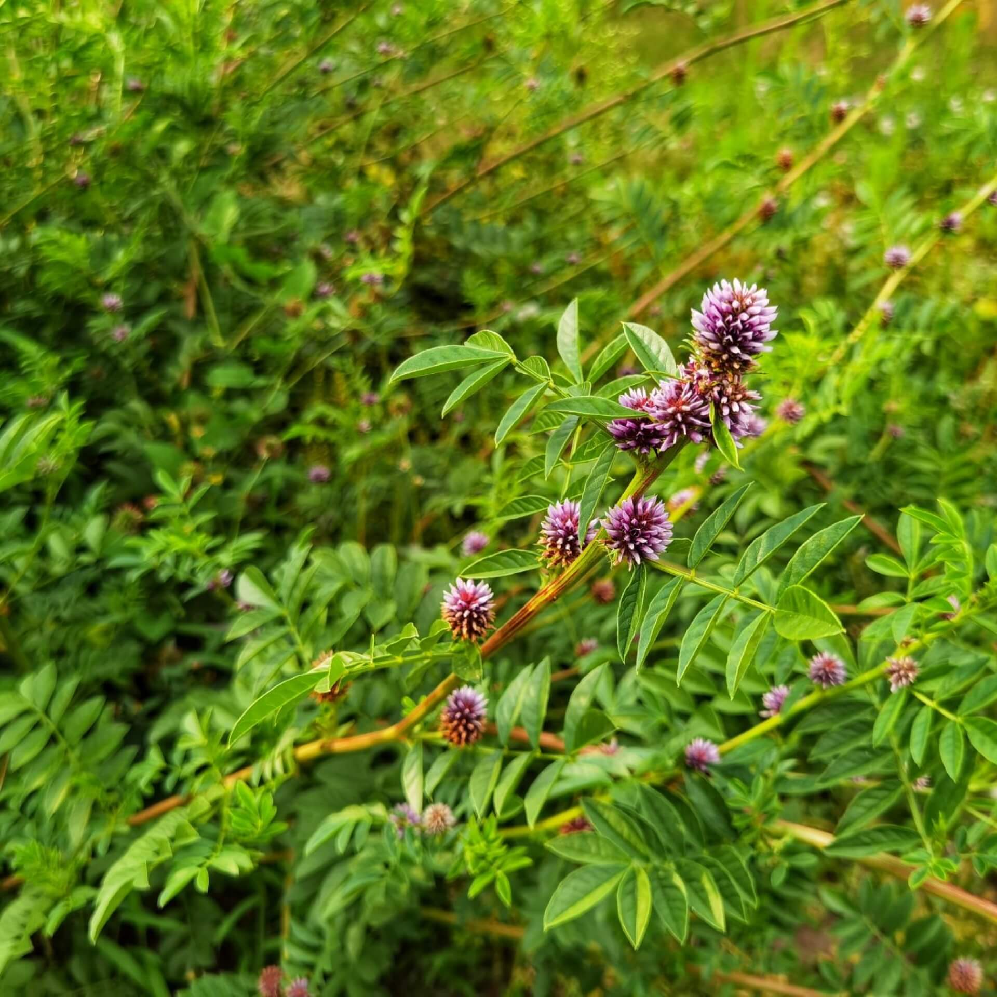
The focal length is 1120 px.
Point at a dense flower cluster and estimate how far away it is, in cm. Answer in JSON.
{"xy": [705, 376], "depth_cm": 30.2}
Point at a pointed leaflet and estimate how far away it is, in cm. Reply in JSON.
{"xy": [445, 361], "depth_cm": 31.3}
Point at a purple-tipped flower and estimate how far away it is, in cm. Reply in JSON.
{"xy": [734, 325], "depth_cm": 30.2}
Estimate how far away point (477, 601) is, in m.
0.374
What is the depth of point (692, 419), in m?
0.300
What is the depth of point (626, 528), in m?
0.322
